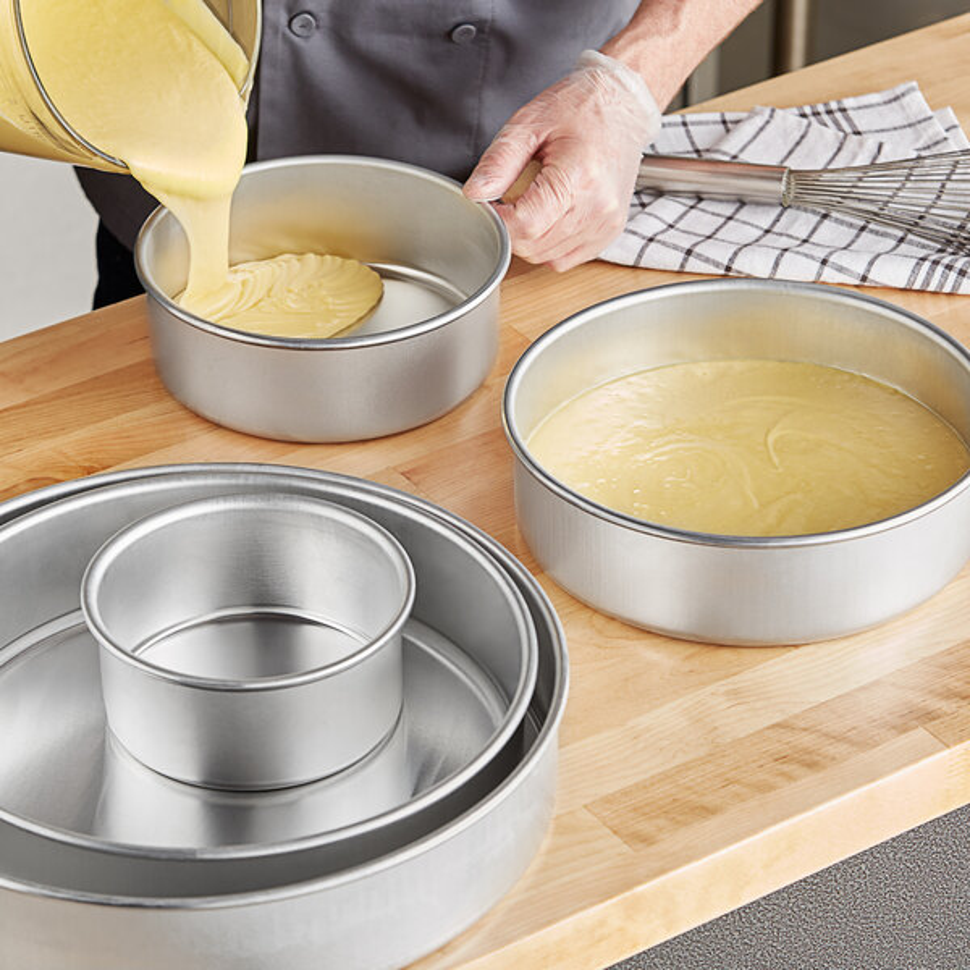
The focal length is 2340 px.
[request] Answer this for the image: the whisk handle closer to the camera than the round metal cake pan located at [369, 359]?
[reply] no
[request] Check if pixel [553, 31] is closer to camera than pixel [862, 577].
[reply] no
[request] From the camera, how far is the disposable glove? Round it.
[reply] About 4 ft.
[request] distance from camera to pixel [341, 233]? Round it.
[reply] About 5 ft.
